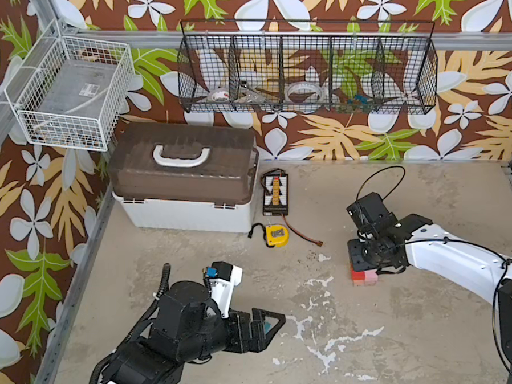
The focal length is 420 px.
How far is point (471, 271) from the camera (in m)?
0.55
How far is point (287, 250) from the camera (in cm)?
104.4
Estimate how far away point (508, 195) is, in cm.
116.8
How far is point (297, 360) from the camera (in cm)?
87.4
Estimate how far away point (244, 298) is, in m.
0.96
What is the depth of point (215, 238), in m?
1.07
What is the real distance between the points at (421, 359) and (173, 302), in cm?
55.9
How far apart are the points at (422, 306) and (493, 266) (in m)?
0.43
